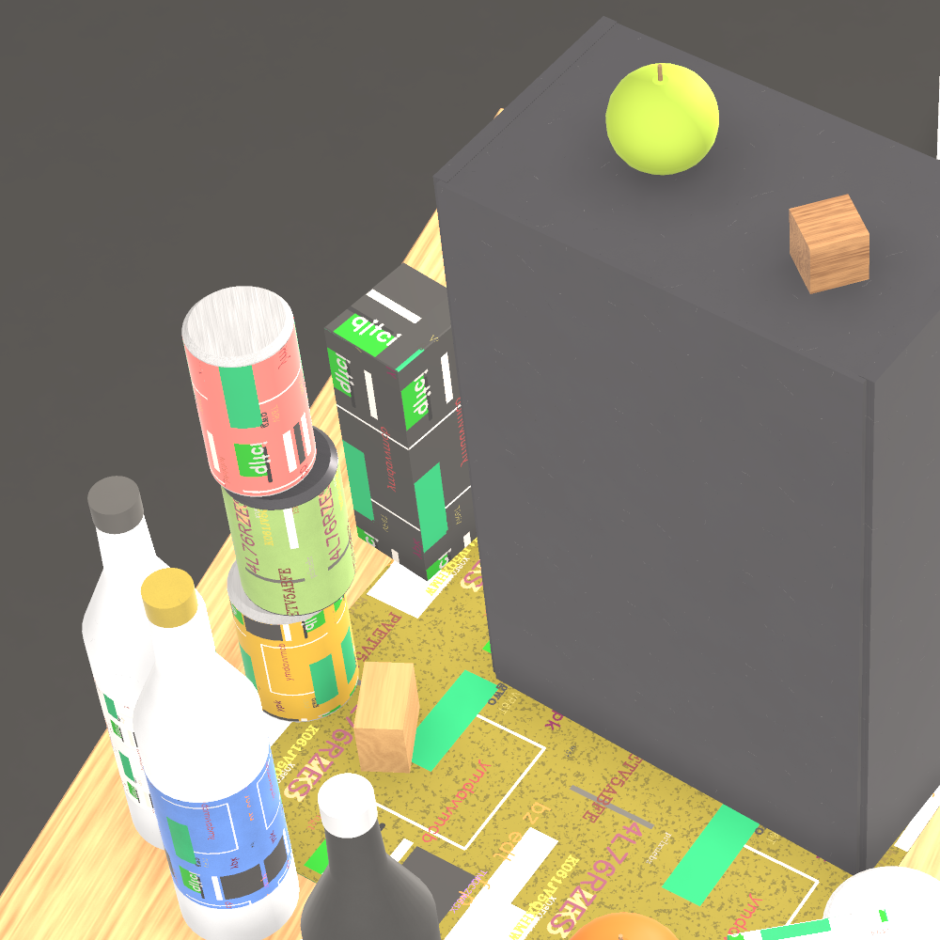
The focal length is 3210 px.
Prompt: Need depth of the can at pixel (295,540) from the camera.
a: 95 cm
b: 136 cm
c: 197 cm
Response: c: 197 cm

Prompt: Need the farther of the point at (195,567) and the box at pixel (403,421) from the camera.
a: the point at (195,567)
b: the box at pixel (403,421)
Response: a: the point at (195,567)

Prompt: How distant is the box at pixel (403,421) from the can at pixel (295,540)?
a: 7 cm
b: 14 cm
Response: b: 14 cm

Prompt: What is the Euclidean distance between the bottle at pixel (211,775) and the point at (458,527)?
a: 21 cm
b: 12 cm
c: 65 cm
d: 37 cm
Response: d: 37 cm

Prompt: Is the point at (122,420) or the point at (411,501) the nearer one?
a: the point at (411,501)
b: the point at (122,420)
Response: a: the point at (411,501)

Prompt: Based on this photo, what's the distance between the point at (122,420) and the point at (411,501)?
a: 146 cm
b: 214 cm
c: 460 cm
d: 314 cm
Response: a: 146 cm

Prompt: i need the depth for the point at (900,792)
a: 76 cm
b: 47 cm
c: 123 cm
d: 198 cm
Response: d: 198 cm

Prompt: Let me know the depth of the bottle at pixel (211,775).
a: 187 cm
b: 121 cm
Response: a: 187 cm

